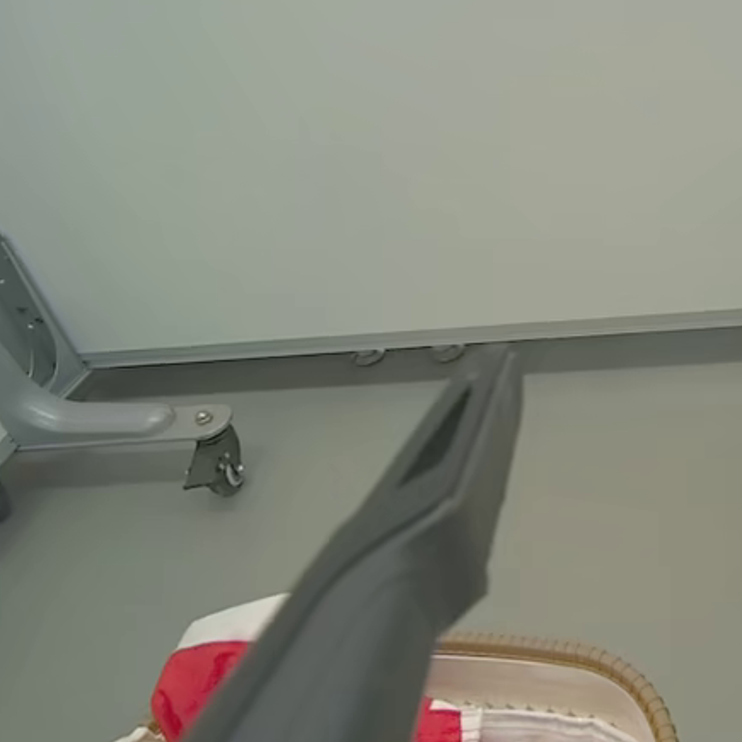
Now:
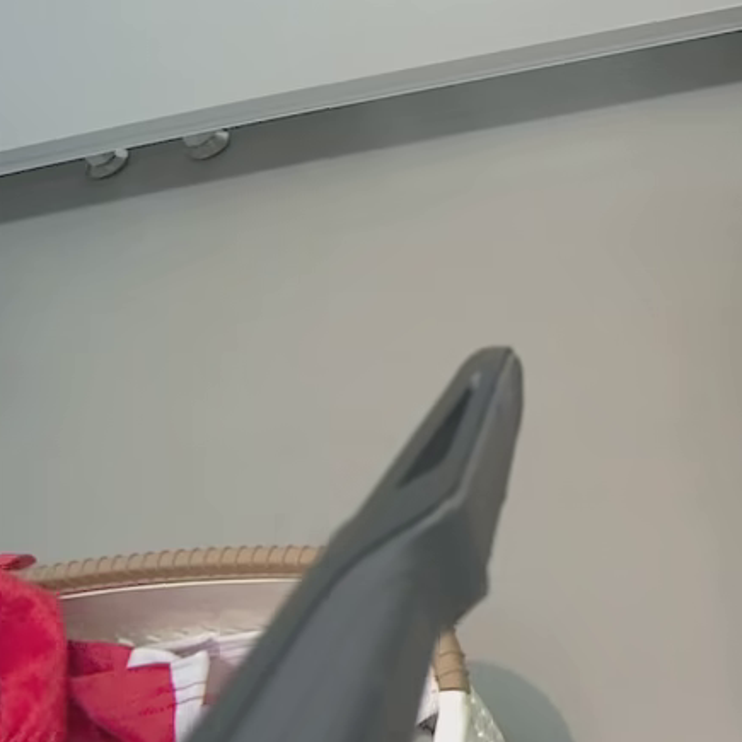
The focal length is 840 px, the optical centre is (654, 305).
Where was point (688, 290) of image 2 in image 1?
out of view
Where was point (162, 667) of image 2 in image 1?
[453, 713]
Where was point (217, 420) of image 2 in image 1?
hidden
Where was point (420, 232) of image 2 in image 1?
[609, 442]
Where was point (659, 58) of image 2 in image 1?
out of view
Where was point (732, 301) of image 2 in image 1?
out of view
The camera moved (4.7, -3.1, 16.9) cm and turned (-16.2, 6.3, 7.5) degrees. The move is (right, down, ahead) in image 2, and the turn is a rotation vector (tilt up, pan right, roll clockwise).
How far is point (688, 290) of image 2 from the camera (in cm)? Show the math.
In image 1: out of view, so can't triangulate
Estimated depth ~ 55.6 cm
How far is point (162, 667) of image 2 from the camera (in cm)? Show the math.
In image 1: (453, 713)
Lens distortion: too large to triangulate
Estimated depth ~ 30.7 cm
